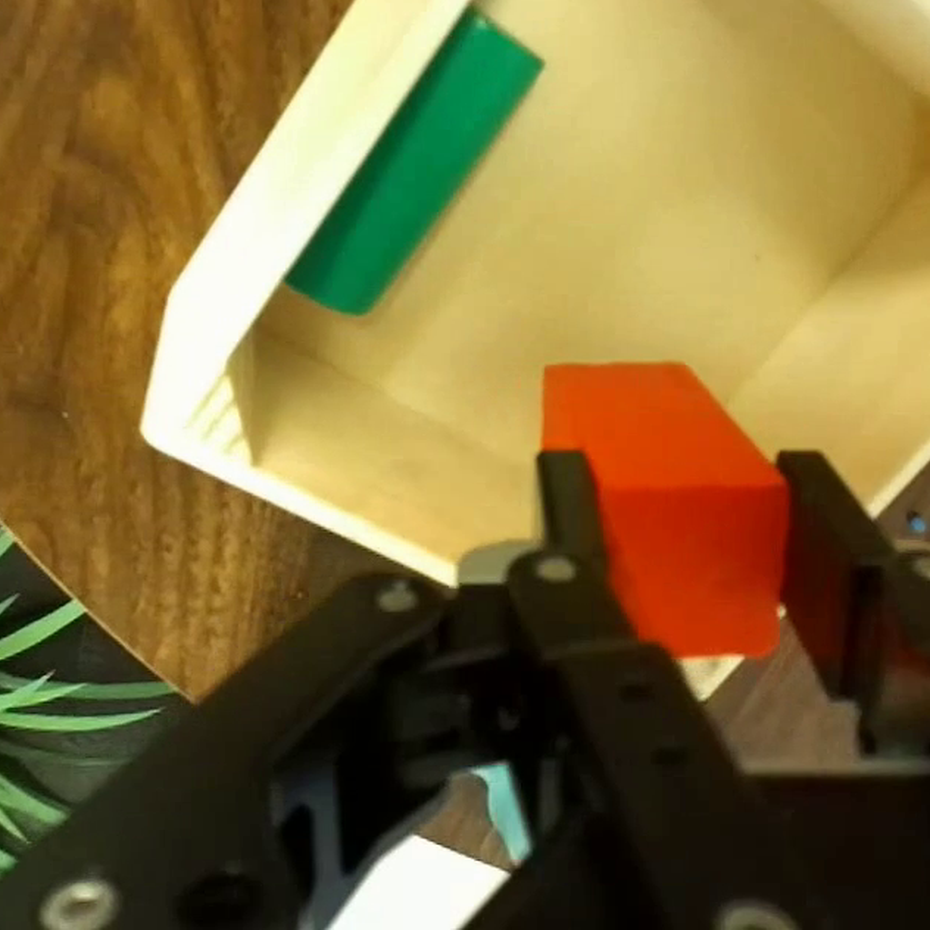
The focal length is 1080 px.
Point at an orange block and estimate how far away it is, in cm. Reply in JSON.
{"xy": [673, 518], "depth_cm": 15.6}
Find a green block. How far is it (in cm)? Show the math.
Location: (417, 164)
Opposite edges: (323, 305), (508, 34)
Span in pixels = √((508 − 323)² + (305 − 34)²) = 328 px
Actual span ≈ 6.0 cm
Depth = focal length × actual span / span in pixels = 1080 × 6.0 / 328 = 19.8 cm
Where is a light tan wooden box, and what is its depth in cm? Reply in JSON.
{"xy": [325, 136], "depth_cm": 17.0}
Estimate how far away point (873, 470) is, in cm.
21.7
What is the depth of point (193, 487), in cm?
25.5
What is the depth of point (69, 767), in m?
0.911
